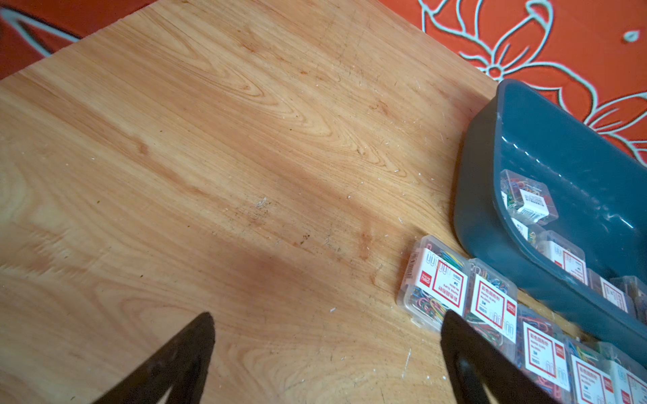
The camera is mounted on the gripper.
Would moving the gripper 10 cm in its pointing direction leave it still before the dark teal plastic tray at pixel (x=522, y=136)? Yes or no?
yes
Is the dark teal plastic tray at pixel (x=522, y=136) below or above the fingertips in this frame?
above
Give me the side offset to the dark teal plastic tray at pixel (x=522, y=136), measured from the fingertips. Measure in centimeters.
right: 29.3 cm
